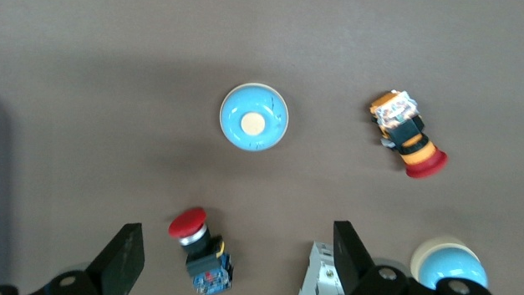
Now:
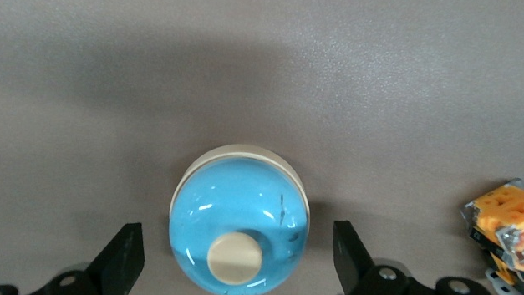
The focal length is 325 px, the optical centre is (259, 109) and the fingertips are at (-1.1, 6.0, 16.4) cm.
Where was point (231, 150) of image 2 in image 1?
[246, 83]
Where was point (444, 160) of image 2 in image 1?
[354, 82]
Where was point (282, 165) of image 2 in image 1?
[271, 88]
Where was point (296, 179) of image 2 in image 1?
[279, 94]
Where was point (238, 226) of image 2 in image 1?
[253, 110]
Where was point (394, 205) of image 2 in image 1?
[331, 108]
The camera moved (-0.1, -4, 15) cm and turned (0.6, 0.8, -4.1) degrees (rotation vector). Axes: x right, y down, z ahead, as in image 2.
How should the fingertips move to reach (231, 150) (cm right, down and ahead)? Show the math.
In image 1: (246, 83)
Lens distortion: small
With the camera's turn undone = (246, 83) rotated by (-0.6, -0.8, 4.1) degrees = (243, 85)
Disparity in y = 85 - 150 = -65 px
Pixels from centre = 85 - 109 = -24 px
Depth = (focal length × move down - pixels from centre × move ahead) / disparity = (325 × (-4) - (-24) × 15) / (-65) = (-1300 - (-360)) / (-65) = -940 / (-65) = 14.5 cm
Right of the camera = (x - centre x) × depth / focal length = (231 - 259) × 14.5 / 325 = -1.2 cm
Down from the camera = (y - centre y) × depth / focal length = (150 - 109) × 14.5 / 325 = 1.8 cm
From the fingertips = (right, down, depth) - fingertips = (-1.2, 1.8, 14.5) - (-1.1, 6.0, 16.4) = (-0.1, -4.2, -1.9) cm
Between the fingers? no
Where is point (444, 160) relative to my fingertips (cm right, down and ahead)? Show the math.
In image 1: (354, 82)
Lens distortion: small
With the camera's turn undone = (354, 82) rotated by (-0.6, -0.8, 4.1) degrees = (351, 92)
Disparity in x = 351 - 444 = -93 px
Pixels from centre = 351 - 259 = 92 px
Depth = (focal length × move right - pixels from centre × move ahead) / disparity = (325 × (-0.1) - 92 × 15) / (-93) = (-32.5 - 1380) / (-93) = -1412.5 / (-93) = 15.2 cm
Right of the camera = (x - centre x) × depth / focal length = (444 - 259) × 15.2 / 325 = 8.7 cm
Down from the camera = (y - centre y) × depth / focal length = (160 - 109) × 15.2 / 325 = 2.4 cm
From the fingertips = (right, down, depth) - fingertips = (8.7, 2.4, 15.2) - (-1.1, 6.0, 16.4) = (9.8, -3.6, -1.2) cm
Between the fingers? no
